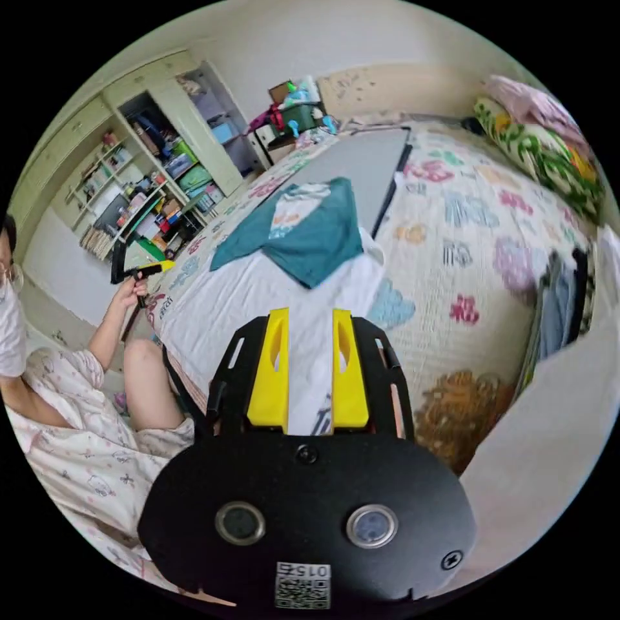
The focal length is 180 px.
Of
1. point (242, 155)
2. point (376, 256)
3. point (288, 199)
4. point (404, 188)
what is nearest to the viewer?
point (376, 256)

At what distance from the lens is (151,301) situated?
3.602 ft

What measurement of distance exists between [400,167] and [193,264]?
1435 millimetres

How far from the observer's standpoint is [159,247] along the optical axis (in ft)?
10.61

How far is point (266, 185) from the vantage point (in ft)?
4.47

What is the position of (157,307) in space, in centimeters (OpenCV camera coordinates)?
(-104.7, -5.4, 102.9)

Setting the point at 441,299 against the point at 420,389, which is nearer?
the point at 420,389

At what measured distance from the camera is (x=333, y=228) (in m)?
0.63

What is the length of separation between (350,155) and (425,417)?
1.60 m

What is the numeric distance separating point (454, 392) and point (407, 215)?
2.007 feet

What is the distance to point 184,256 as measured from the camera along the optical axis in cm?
126.0

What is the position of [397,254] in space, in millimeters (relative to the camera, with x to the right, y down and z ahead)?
(285, -189, 513)

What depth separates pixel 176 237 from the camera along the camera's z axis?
3658 millimetres

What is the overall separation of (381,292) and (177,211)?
14.744ft

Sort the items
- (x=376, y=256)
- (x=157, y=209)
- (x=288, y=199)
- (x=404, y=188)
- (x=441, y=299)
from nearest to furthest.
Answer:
(x=441, y=299) < (x=376, y=256) < (x=404, y=188) < (x=288, y=199) < (x=157, y=209)

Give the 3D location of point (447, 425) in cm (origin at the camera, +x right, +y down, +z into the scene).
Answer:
(29.6, 23.1, 27.0)

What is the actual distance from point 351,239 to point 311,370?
421 mm

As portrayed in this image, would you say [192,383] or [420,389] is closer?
[420,389]

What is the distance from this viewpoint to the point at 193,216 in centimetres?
329.9

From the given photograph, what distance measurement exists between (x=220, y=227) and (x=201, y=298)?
762mm

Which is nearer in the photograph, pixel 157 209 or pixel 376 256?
pixel 376 256

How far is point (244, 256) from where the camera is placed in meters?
0.79

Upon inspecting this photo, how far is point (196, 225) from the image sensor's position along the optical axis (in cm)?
332.8
